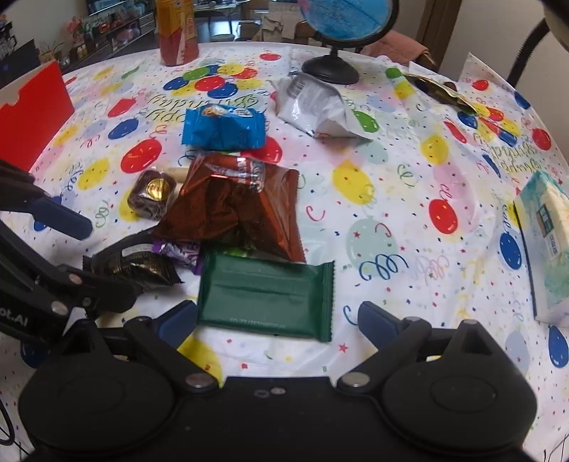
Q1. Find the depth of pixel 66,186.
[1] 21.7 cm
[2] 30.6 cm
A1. [1] 21.7 cm

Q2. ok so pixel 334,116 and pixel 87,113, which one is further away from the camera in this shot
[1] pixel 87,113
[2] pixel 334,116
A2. [1] pixel 87,113

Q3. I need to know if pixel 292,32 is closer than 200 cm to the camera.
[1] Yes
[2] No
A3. [1] Yes

